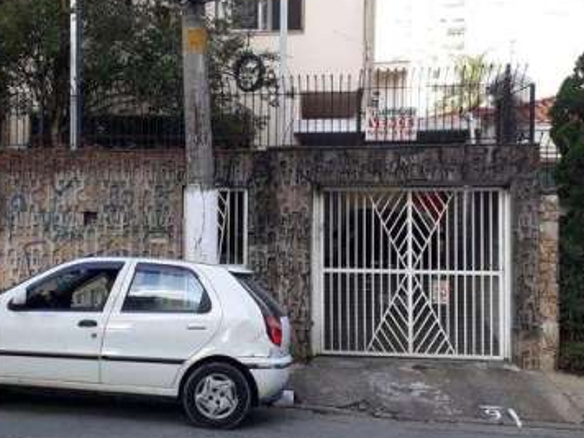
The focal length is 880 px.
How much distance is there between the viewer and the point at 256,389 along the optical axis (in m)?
7.54

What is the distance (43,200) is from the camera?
444 inches

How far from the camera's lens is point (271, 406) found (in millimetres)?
8891

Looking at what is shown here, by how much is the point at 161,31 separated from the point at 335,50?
18.1 feet

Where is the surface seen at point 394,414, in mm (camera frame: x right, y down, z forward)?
(1015, 1947, 8914)

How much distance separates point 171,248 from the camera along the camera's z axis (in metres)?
11.2

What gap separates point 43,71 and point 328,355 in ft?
17.9

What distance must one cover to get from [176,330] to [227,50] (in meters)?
6.33

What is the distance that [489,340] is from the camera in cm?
1120

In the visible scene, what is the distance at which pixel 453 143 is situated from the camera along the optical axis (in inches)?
438

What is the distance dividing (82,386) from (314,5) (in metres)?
10.9

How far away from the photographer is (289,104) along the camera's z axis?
13.5m

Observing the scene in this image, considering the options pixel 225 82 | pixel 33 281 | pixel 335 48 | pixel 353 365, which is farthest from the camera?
pixel 335 48

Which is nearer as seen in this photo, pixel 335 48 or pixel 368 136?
pixel 368 136

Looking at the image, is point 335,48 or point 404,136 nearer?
point 404,136

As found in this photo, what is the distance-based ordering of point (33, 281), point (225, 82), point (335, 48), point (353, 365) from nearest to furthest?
point (33, 281)
point (353, 365)
point (225, 82)
point (335, 48)

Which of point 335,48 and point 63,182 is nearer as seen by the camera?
point 63,182

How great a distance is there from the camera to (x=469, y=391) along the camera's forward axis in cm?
965

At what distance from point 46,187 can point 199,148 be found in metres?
2.78

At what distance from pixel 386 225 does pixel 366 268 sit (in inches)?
23.7

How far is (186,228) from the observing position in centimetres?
965

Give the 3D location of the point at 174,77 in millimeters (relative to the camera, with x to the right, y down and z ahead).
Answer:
(-1567, -1888, 11658)

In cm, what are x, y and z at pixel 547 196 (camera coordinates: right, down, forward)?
(308, -28, 1099)
